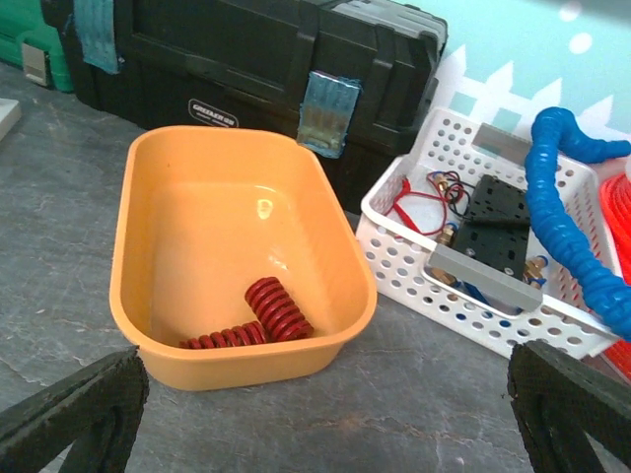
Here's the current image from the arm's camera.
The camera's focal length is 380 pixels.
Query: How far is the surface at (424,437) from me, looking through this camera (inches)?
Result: 10.1
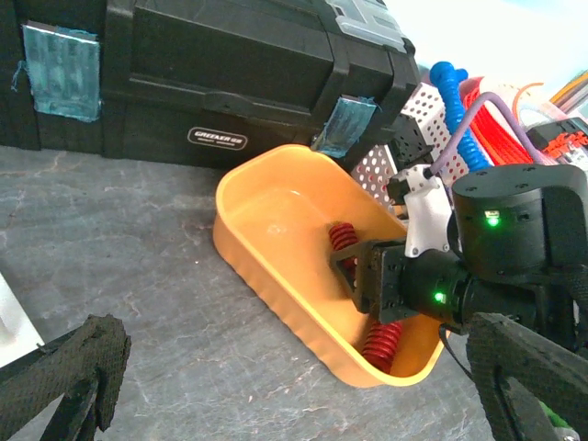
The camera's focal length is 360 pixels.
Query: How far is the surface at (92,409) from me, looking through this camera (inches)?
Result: 3.3
